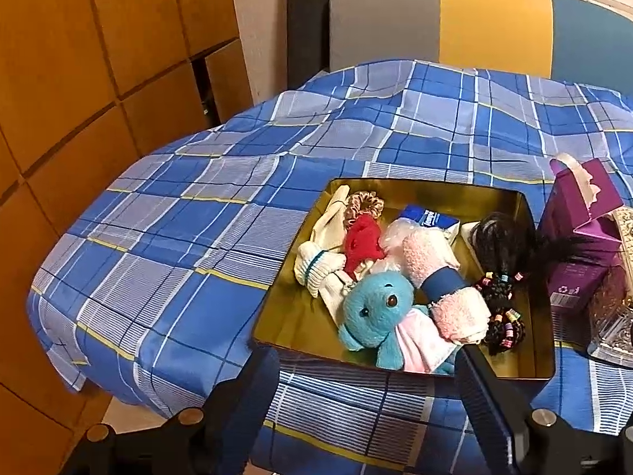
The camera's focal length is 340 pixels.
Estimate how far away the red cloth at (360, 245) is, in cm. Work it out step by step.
Physical span ~ 4.2 cm
Endpoints: (344, 245), (378, 245)
Apparent span = 378 - 344 = 34 px
Distance from the camera = focal length * physical span / apparent span = 340 * 4.2 / 34 = 42.0 cm
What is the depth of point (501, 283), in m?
0.332
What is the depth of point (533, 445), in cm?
6.7
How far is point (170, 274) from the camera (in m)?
0.438
